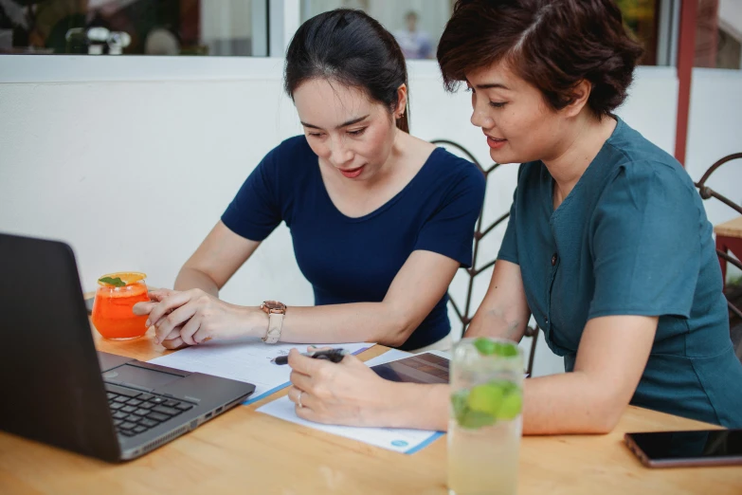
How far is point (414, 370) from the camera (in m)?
1.160
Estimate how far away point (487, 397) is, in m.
0.763
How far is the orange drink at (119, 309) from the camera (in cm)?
135.0
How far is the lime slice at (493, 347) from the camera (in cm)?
76.9
